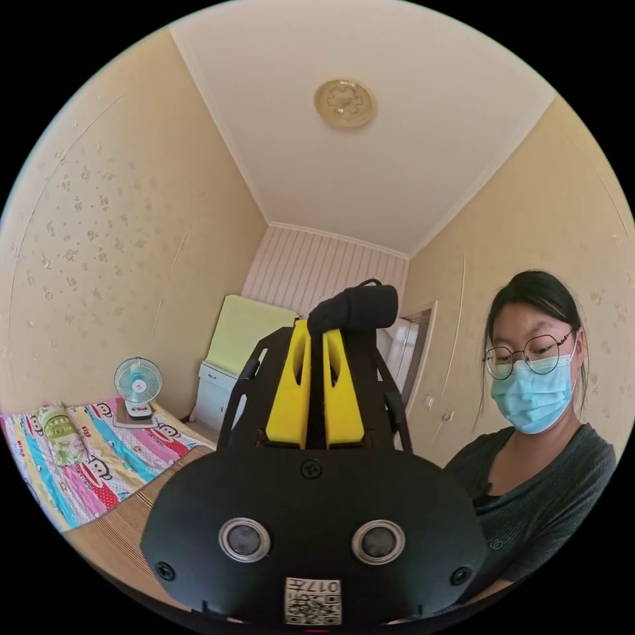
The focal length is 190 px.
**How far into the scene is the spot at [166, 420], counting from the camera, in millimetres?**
Roughly 1146 mm

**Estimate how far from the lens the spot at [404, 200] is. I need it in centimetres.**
Roughly 188.9 cm

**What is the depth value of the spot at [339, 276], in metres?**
Roughly 2.984 m

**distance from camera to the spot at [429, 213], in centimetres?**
Roughly 194.2 cm

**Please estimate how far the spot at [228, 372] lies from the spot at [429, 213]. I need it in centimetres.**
Roughly 340.4 cm

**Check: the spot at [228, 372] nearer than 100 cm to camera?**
No

